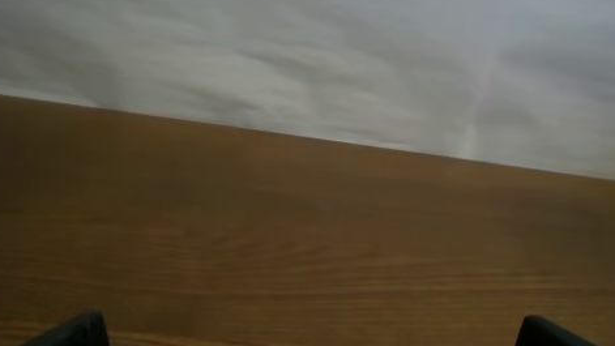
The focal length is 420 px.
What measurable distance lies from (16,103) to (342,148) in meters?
0.48

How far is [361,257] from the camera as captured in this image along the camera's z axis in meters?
0.42

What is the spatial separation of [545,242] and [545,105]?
0.24m

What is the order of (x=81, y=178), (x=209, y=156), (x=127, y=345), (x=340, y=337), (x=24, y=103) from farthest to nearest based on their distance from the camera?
(x=24, y=103) > (x=209, y=156) > (x=81, y=178) > (x=340, y=337) > (x=127, y=345)

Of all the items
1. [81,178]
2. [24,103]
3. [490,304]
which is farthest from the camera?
[24,103]

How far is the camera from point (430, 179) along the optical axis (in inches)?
23.23

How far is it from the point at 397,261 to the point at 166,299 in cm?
22.0

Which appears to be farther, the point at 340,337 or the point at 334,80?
the point at 334,80

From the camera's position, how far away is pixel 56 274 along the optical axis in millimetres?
340

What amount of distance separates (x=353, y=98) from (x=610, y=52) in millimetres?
363

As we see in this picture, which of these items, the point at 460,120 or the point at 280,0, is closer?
the point at 280,0

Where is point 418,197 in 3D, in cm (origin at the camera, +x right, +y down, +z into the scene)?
(14.2, 3.2, 53.9)

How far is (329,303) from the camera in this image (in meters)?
0.36

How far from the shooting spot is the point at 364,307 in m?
0.36

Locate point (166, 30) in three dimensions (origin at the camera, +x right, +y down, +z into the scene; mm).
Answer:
(-190, -191, 573)

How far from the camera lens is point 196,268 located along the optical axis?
37.0 centimetres

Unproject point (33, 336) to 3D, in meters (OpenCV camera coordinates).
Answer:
(-0.192, 0.114, 0.290)

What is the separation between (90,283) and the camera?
0.34 m

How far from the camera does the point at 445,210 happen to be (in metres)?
0.52

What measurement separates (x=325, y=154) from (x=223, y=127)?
16.1cm

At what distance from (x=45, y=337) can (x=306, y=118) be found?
575mm

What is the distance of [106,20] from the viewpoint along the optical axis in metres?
0.56

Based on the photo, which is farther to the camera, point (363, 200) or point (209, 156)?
point (209, 156)
